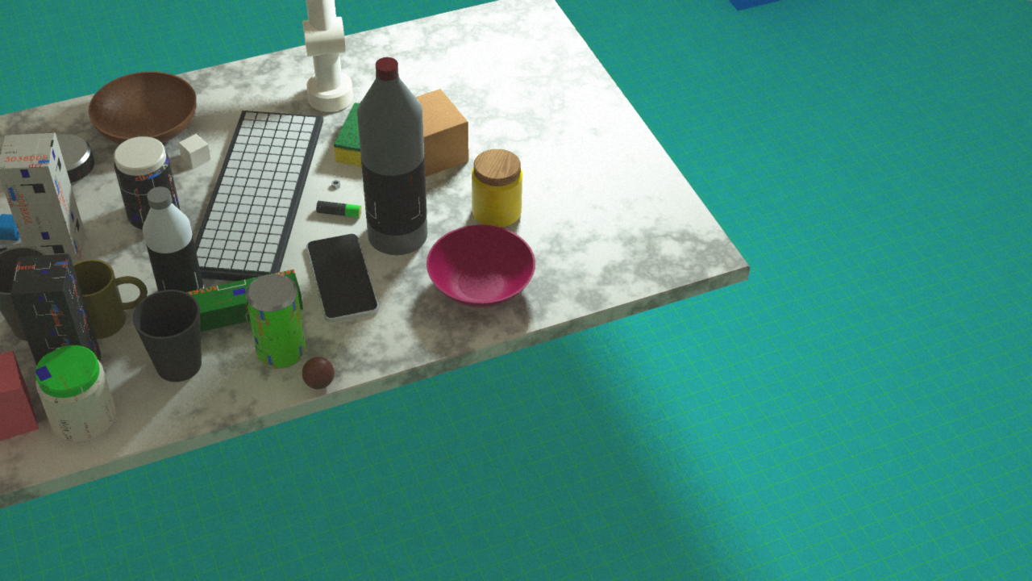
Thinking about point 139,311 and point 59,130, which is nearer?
point 139,311

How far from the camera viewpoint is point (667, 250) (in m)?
2.01

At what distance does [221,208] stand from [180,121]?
8.98 inches

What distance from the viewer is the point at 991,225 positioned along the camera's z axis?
10.821ft

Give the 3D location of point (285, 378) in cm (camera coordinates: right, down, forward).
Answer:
(-30.7, 11.8, 183.2)

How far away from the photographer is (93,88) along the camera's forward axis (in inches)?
141.44

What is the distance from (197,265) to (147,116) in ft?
1.35

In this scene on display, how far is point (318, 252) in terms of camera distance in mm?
1982

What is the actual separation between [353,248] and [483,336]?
0.813 feet

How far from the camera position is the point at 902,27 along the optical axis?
383.3 centimetres

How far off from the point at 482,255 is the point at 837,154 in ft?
5.71

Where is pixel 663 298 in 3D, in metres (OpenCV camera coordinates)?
(0.211, 0.011, 1.959)

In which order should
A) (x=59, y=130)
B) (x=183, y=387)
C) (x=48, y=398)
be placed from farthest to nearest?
(x=59, y=130)
(x=183, y=387)
(x=48, y=398)

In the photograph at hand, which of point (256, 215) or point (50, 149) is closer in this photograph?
point (50, 149)

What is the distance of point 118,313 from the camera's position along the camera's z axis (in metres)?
1.87

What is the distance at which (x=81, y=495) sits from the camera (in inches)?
107.45

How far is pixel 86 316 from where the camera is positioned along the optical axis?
1.78 meters
